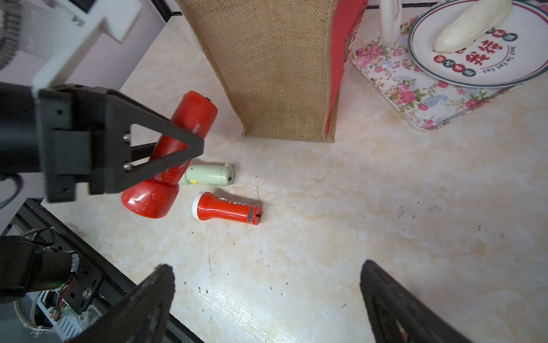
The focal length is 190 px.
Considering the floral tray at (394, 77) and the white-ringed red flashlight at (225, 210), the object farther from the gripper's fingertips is the floral tray.
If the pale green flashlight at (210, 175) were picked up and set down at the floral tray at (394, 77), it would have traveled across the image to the right.
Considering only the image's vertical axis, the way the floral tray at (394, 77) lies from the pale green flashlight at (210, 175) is up.
